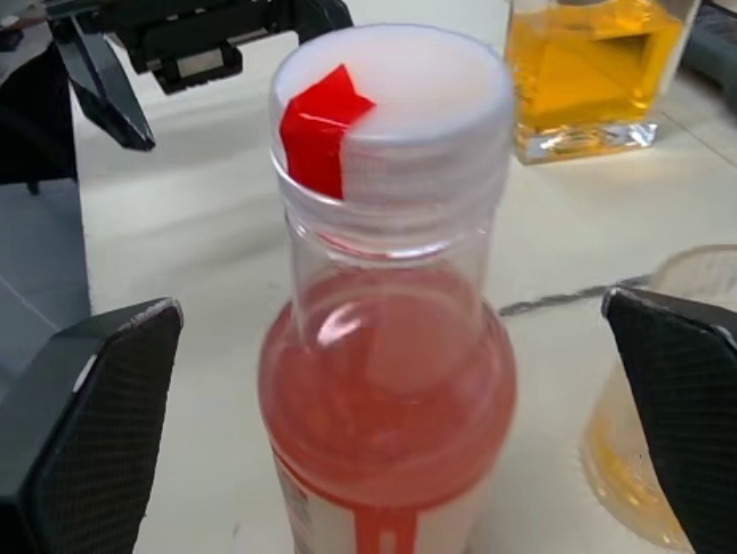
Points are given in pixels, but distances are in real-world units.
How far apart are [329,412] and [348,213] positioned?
5.7 centimetres

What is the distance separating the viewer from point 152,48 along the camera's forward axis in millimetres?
260

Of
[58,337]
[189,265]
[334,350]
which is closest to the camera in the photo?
[58,337]

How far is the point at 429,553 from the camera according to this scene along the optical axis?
0.521 ft

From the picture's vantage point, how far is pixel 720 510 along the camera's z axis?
3.04 inches

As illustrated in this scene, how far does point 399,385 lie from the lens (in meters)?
0.126

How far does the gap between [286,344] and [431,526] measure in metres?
0.055

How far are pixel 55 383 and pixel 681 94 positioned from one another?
0.489 metres

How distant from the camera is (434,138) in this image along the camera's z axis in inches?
3.23

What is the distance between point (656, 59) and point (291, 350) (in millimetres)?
327

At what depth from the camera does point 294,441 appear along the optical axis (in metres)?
0.137

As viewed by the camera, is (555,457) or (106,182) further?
(106,182)

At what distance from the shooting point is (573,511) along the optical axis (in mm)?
246

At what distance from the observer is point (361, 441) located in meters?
0.130

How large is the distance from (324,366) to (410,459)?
0.026 m

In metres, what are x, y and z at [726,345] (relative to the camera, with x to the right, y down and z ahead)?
(0.042, 0.008, 0.076)

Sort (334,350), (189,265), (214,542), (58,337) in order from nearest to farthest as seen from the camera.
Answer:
(58,337) → (334,350) → (214,542) → (189,265)

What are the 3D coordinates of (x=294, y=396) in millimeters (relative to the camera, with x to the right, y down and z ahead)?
(-16, 26, 136)

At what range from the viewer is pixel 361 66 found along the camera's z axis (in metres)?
0.092

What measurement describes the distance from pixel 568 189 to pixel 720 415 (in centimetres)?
32.9

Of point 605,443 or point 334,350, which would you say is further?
point 605,443

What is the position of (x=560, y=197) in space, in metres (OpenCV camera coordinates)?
(0.116, -0.048, 0.382)

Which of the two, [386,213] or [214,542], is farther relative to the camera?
[214,542]
